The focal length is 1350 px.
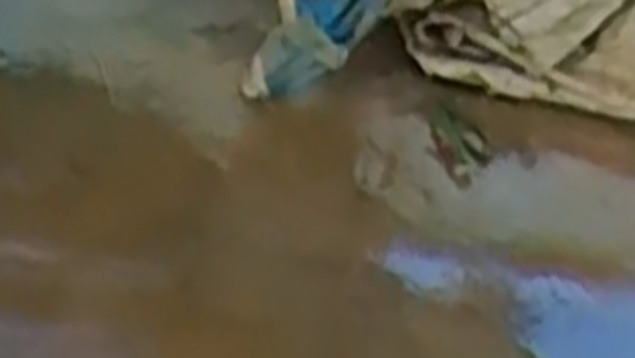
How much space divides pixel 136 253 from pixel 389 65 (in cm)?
29.6

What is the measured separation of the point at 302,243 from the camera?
1.279 meters

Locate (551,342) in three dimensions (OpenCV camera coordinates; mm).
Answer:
(212, 149, 1253)

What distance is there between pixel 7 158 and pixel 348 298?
347 mm

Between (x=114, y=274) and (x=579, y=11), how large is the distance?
0.503 meters

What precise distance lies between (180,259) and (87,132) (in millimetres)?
153

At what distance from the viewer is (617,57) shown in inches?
50.82

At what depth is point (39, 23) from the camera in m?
1.267

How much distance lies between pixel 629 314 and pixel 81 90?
21.28 inches

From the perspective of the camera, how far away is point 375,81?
1269 millimetres

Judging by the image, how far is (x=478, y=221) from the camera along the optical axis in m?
1.233

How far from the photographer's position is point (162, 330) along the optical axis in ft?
4.278

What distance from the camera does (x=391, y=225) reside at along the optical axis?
4.071 feet

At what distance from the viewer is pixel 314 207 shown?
4.174 feet

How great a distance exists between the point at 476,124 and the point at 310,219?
0.176 metres

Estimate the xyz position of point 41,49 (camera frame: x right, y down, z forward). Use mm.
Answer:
(-264, -124, 1278)

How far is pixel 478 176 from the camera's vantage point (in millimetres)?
1224

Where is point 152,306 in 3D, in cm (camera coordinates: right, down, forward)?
(-15.8, 12.2, 128.8)
